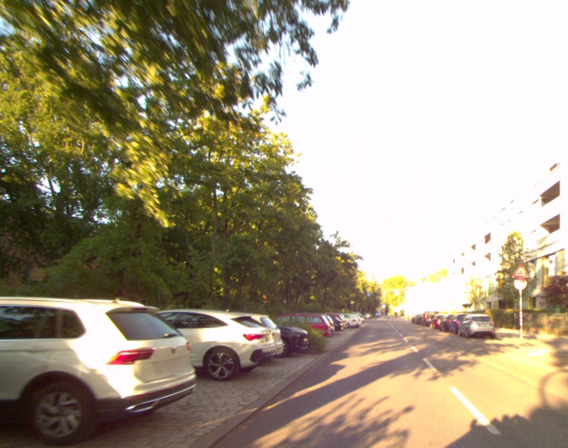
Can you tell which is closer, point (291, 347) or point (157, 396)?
point (157, 396)

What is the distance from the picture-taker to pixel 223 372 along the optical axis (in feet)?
30.8

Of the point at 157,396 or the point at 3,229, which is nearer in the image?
the point at 157,396

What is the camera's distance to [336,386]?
9.18 m

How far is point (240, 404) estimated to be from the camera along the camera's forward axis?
7595 millimetres

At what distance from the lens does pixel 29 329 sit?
17.7 feet

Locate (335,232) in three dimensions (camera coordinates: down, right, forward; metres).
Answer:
(1.02, 6.40, 50.35)

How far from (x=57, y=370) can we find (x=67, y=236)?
22.7m

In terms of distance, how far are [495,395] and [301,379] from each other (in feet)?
16.5

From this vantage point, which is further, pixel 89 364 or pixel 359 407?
pixel 359 407

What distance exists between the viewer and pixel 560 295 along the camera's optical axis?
77.5 feet

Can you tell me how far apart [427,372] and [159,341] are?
709cm

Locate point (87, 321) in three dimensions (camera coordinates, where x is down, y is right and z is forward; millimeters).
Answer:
(1178, -2168, 5442)

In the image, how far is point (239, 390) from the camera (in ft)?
29.6

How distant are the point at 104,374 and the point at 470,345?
17.9 m

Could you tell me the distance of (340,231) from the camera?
49.7 meters

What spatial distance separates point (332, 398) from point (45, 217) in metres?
21.8

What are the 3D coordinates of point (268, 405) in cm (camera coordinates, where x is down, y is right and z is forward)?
(327, -27, 755)

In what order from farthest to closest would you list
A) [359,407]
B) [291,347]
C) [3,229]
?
[3,229] > [291,347] > [359,407]

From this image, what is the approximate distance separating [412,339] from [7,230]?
74.3ft

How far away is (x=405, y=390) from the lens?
814 cm

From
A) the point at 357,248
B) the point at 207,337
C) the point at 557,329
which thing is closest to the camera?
the point at 207,337

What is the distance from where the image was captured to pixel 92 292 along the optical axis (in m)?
13.8
